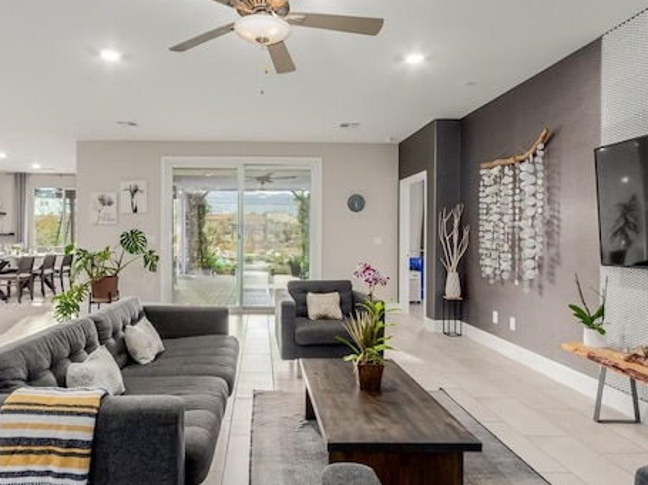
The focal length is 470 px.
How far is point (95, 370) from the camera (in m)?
2.152
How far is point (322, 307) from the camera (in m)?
4.418
